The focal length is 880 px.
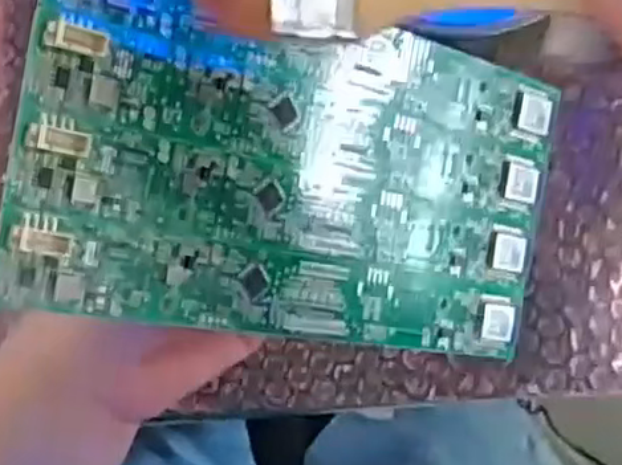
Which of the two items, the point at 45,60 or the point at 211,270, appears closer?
the point at 45,60

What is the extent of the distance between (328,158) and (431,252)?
5.7 cm

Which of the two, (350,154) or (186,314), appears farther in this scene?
(350,154)

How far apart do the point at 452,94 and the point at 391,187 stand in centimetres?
4.1

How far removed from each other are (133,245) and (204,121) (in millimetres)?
41

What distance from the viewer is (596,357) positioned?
0.383m

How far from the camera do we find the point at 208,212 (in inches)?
9.83

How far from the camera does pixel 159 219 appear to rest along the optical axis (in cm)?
24.1

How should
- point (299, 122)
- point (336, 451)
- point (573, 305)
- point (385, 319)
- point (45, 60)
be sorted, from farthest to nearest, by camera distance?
point (336, 451) > point (573, 305) > point (385, 319) > point (299, 122) > point (45, 60)

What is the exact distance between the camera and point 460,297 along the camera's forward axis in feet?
1.044

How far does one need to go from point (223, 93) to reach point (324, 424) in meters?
0.280

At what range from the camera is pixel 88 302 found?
0.229 meters

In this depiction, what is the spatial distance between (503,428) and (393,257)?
0.278m

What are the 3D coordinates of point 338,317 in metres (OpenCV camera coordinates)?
(0.009, 0.027, 0.284)

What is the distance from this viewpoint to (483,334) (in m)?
0.325

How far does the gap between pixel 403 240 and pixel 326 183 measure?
0.129 ft

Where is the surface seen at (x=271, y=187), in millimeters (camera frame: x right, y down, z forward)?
(-12, -13, 262)

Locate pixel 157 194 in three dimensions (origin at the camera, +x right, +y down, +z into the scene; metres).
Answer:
(-0.042, -0.011, 0.239)

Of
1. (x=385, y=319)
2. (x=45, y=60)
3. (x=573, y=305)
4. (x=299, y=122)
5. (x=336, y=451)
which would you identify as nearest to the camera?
(x=45, y=60)

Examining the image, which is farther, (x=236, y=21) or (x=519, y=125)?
(x=519, y=125)

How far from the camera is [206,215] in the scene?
250 mm

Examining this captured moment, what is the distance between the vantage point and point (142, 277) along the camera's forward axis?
0.239 meters

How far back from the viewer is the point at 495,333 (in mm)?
328
